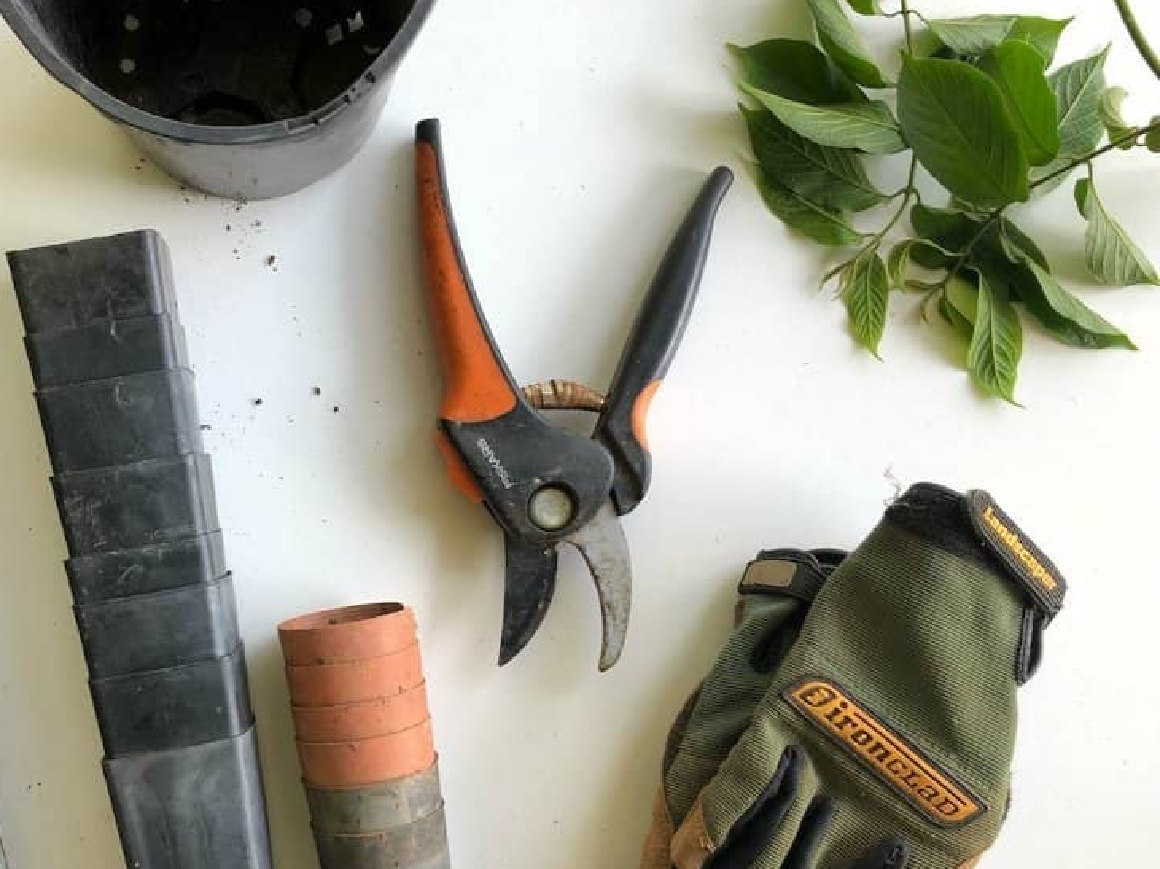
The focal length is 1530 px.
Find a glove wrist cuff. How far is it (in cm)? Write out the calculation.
Position in the image: (987, 551)
Endpoints: (918, 484), (1052, 618)
Apparent size = sqrt((1052 - 918)**2 + (618 - 484)**2) = 190 px
True size ~ 6.6 cm
Distance = focal length * true size / apparent size = 1530 * 6.6 / 190 = 53.1 cm
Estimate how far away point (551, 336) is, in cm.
57.0
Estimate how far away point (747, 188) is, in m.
0.574
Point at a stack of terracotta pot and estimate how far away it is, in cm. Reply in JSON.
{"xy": [374, 785], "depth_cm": 52.2}
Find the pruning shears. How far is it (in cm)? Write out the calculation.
Position in the image: (541, 451)
Endpoints: (436, 121), (599, 666)
Apparent size = sqrt((599 - 436)**2 + (666 - 121)**2) = 569 px
True size ~ 20.3 cm
Distance = focal length * true size / apparent size = 1530 * 20.3 / 569 = 54.6 cm
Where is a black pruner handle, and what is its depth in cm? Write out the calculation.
Position in the image: (657, 346)
Endpoints: (616, 508), (718, 167)
Apparent size = sqrt((718 - 616)**2 + (508 - 167)**2) = 356 px
True size ~ 12.8 cm
Distance = focal length * true size / apparent size = 1530 * 12.8 / 356 = 55.0 cm
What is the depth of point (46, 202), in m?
0.562
